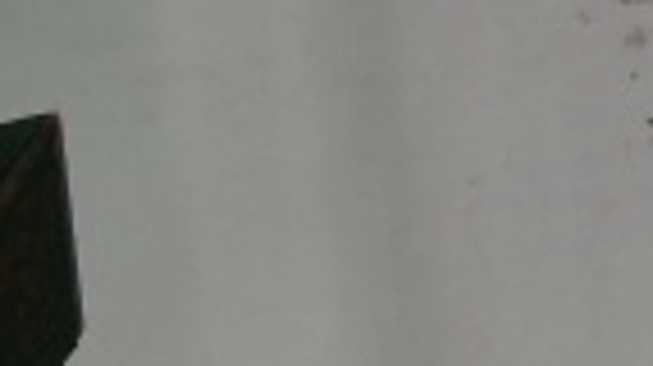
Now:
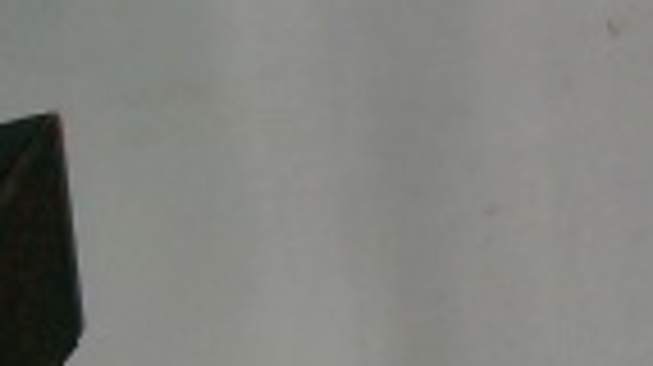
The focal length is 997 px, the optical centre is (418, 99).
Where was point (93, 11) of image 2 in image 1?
out of view
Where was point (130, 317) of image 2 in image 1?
[137, 283]
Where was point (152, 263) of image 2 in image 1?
[159, 232]
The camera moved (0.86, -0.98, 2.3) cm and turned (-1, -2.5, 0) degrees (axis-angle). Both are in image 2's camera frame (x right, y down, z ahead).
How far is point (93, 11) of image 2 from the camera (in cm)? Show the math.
In image 1: out of view, so can't triangulate
Depth by eye ~ 24.0 cm
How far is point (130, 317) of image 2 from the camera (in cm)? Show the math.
In image 1: (137, 283)
Lens distortion: small
With the camera's turn undone = (137, 283) rotated by (1, 2.5, 0) degrees = (184, 263)
Disparity in x = 184 - 130 = 54 px
Pixels from centre = 184 - 418 = -234 px
Depth = (focal length * move right - pixels from centre * move ahead) / disparity = (997 * 0.86 - (-234) * 2.3) / 54 = (857.42 - (-538.2)) / 54 = 1395.62 / 54 = 25.8 cm
